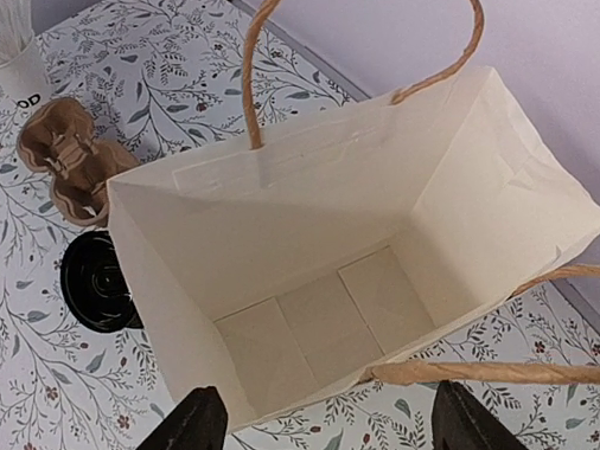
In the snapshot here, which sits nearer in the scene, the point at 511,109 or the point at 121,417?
the point at 511,109

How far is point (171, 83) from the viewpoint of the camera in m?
0.538

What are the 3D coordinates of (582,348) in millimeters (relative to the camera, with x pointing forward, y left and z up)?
(392, -340, -157)

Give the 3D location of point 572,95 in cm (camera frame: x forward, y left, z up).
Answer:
(30.9, -25.8, 12.1)

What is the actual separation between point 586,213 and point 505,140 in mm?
63

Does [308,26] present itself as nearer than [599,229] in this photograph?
No

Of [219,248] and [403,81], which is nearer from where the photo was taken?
[219,248]

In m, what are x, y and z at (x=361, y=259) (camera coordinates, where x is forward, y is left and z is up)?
(0.413, -0.063, -0.036)

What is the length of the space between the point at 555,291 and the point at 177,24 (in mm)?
693

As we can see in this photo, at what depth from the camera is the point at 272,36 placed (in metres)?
0.591

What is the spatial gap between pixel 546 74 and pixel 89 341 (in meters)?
0.536

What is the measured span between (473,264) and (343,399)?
0.186 m

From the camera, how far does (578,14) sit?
0.255 meters

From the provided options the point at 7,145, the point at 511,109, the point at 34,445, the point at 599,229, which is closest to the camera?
the point at 599,229

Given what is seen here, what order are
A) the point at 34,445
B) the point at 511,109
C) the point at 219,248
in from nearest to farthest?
the point at 511,109, the point at 219,248, the point at 34,445

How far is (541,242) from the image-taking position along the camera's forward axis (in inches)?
8.32

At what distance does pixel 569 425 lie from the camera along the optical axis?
351 mm

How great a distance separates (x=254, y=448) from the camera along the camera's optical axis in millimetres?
345

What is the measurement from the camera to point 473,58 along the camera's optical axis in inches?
14.92

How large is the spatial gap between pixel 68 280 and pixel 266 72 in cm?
38.6

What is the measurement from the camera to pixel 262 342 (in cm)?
38.4

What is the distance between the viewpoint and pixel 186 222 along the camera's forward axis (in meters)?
0.209

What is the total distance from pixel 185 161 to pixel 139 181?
0.022m
